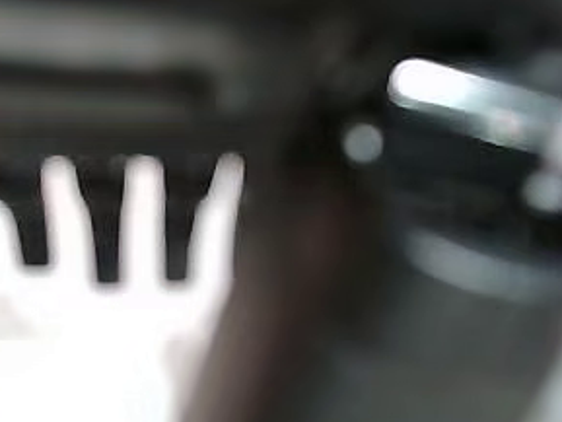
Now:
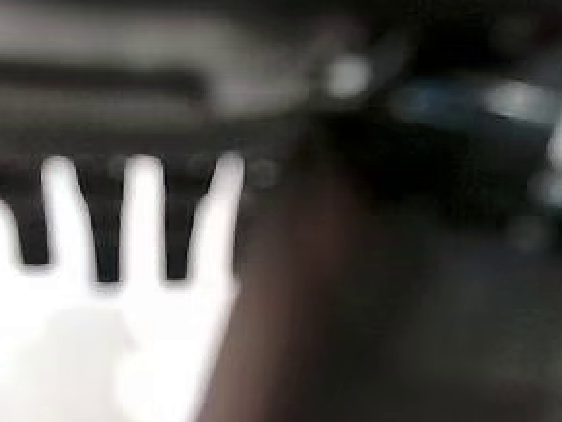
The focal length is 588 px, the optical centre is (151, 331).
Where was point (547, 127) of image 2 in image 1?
on the gripper
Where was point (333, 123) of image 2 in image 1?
on the gripper
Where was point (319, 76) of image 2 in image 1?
on the gripper
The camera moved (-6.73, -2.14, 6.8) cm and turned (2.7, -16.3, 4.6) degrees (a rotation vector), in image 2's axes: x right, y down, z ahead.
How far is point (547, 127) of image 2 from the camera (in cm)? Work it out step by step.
Match in image 1: it moves with the camera, so can't triangulate
Depth: about 5.1 cm
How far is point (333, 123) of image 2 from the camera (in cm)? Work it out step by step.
Match in image 1: it moves with the camera, so can't triangulate
Depth: about 5.8 cm
